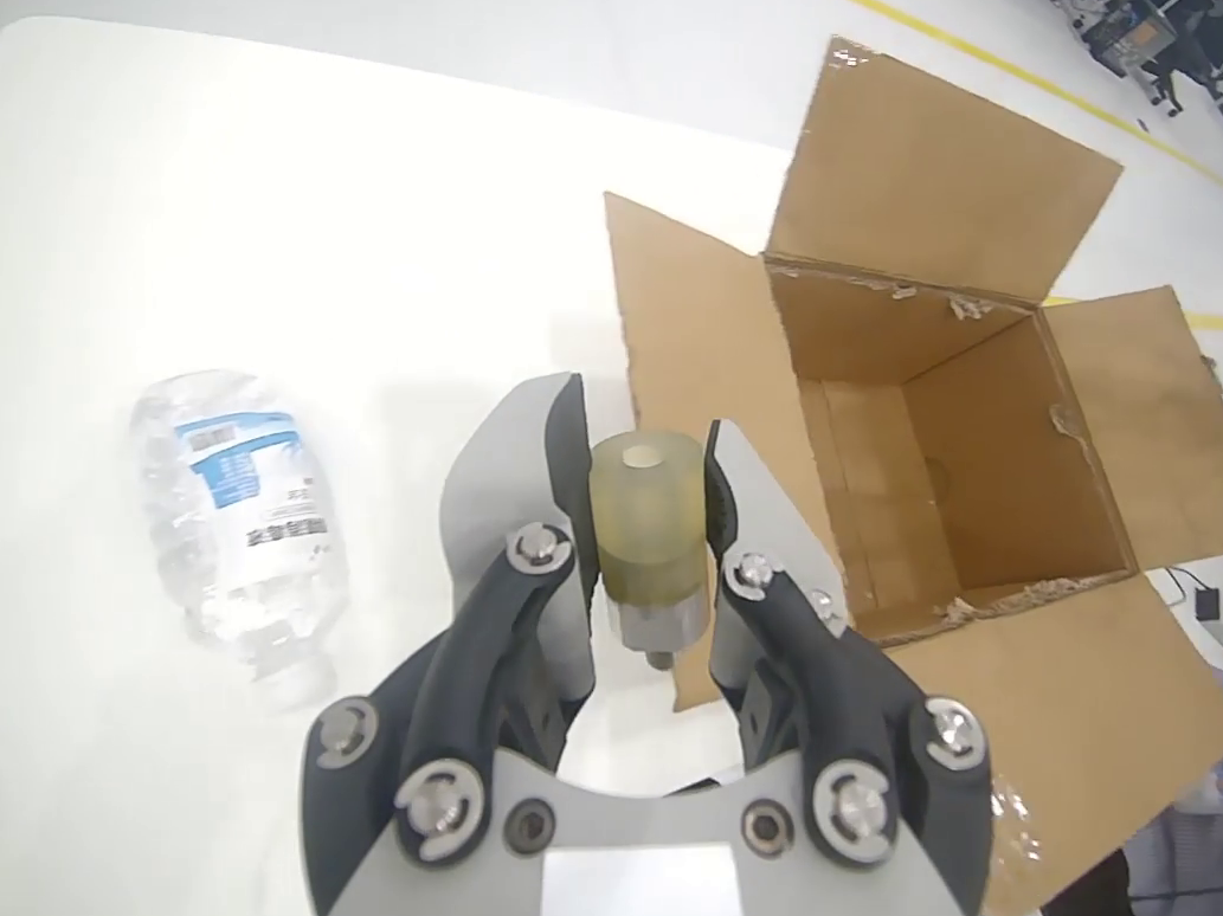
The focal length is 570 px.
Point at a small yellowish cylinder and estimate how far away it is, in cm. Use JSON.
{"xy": [648, 513], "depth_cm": 10.7}
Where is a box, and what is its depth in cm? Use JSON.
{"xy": [935, 169], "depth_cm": 35.2}
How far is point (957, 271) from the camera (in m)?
0.419
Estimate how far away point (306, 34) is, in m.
1.142
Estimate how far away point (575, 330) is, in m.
0.461
